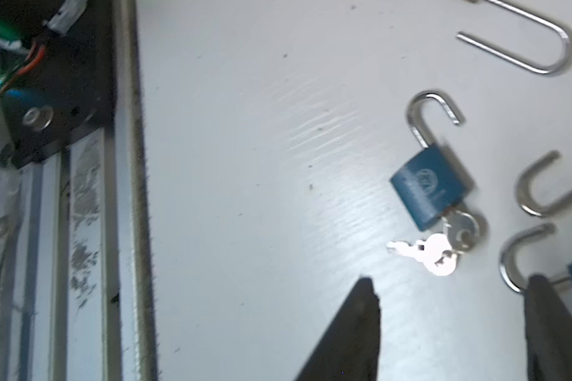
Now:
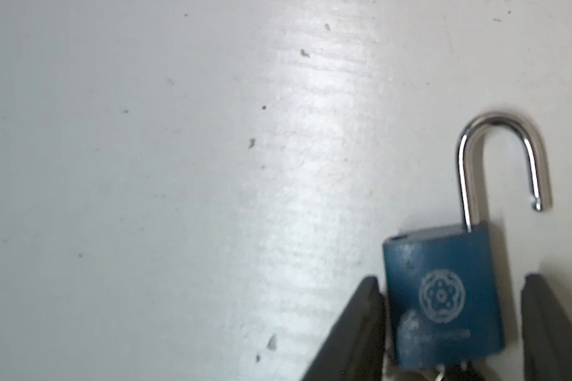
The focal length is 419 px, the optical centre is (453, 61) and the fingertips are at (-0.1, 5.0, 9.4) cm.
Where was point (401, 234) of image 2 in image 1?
[397, 172]
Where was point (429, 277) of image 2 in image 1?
[415, 177]
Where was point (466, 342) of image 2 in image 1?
[445, 195]
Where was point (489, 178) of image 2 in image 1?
[429, 125]
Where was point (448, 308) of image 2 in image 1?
[429, 185]
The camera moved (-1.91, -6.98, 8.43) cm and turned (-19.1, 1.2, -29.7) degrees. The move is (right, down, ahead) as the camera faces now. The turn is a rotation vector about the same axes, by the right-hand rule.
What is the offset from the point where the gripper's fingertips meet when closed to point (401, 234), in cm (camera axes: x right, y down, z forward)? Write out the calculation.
Same point in image 1: (397, 172)
Lens distortion: small
Without the rotation = (397, 172) rotated by (19.1, -1.2, 29.7) degrees = (378, -8)
Shift in y = -8 − 234 = -242 px
Pixels from centre = -8 − 61 = -69 px
Depth = (focal length × move down − pixels from centre × move ahead) / shift = (419 × (-6.98) − (-69) × 8.43) / (-242) = (-2924.62 − (-581.67)) / (-242) = -2342.95 / (-242) = 9.7 cm
Right of the camera ≈ -1.2 cm
Down from the camera ≈ 3.8 cm
From the fingertips = (right, down, depth) − fingertips = (-1.2, 3.8, 9.7) − (-0.1, 5.0, 9.4) = (-1.1, -1.2, 0.3) cm
Would the fingertips close on that exact spot? maybe
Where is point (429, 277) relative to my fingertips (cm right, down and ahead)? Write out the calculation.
Same point in image 1: (415, 177)
Lens distortion: small
Without the rotation = (415, 177) rotated by (19.1, -1.2, 29.7) degrees = (391, 5)
Shift in y = 5 − 277 = -272 px
Pixels from centre = 5 − 61 = -56 px
Depth = (focal length × move down − pixels from centre × move ahead) / shift = (419 × (-6.98) − (-56) × 8.43) / (-272) = (-2924.62 − (-472.08)) / (-272) = -2452.54 / (-272) = 9.0 cm
Right of the camera ≈ -0.5 cm
Down from the camera ≈ 4.4 cm
From the fingertips = (right, down, depth) − fingertips = (-0.5, 4.4, 9.0) − (-0.1, 5.0, 9.4) = (-0.4, -0.6, -0.4) cm
Would the fingertips close on that exact spot? yes
